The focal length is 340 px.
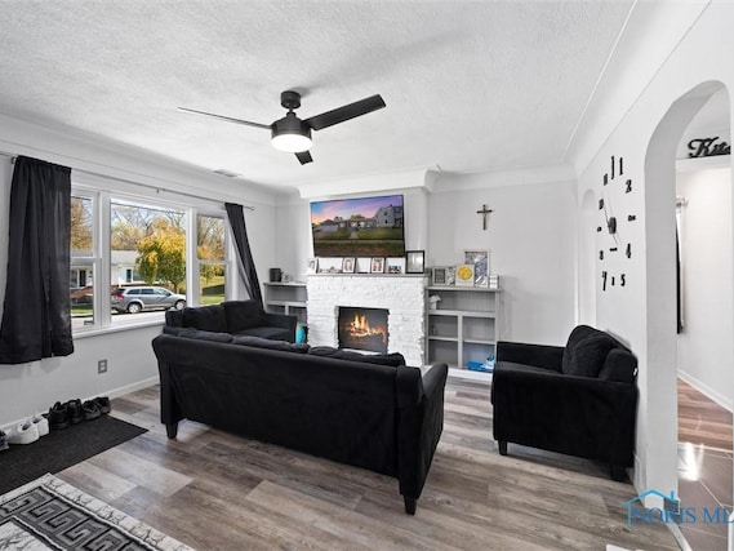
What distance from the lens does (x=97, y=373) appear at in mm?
3384

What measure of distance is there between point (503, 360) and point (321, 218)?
10.7 feet

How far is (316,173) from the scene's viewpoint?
15.3 feet

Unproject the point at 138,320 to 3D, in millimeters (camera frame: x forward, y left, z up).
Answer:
(3960, 2758, -542)

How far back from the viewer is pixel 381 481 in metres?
2.22

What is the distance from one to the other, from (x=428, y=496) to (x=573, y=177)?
4.05 meters

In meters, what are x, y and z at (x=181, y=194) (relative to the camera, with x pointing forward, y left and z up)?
(4.34, 2.44, 1.07)

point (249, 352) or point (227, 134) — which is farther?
point (227, 134)

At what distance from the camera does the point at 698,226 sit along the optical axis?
3831mm

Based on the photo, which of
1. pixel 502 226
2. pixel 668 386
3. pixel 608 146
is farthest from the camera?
pixel 502 226

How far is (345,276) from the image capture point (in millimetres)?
5067

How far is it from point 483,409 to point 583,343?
48.3 inches

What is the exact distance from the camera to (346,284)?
5.06 m

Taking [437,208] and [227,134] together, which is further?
[437,208]

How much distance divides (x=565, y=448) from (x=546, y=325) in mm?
2404

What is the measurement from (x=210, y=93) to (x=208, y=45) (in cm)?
56

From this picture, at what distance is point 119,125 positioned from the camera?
295 cm

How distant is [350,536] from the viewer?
1.76 m

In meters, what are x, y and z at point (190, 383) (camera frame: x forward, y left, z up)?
(2.56, 1.37, -0.84)

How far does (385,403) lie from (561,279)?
3.48 m

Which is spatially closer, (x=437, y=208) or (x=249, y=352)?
(x=249, y=352)

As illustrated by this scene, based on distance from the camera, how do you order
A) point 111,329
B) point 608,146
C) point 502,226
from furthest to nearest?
point 502,226 > point 111,329 > point 608,146

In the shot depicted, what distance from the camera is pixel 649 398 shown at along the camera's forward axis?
2026 mm
